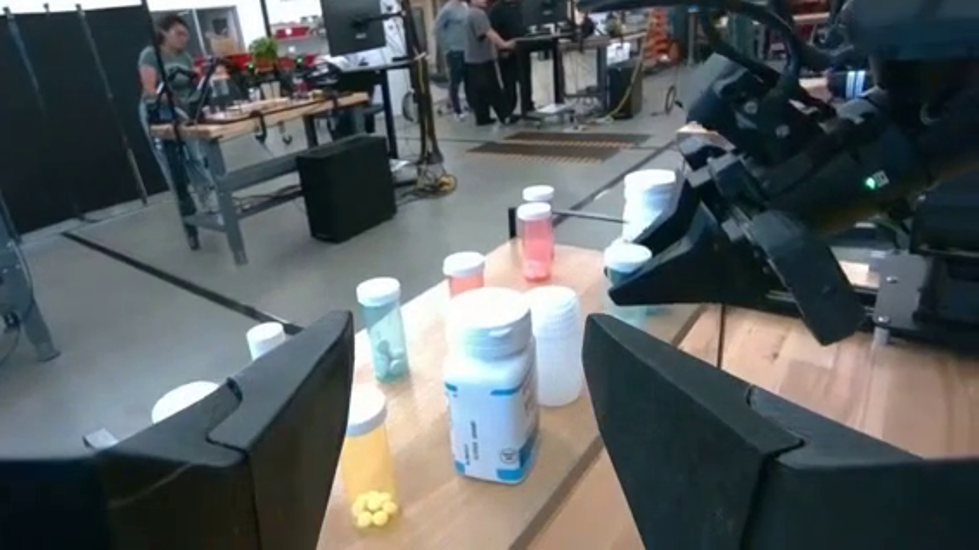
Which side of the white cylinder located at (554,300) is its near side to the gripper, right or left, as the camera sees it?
Left

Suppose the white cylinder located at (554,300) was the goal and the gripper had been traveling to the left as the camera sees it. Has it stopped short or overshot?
Overshot

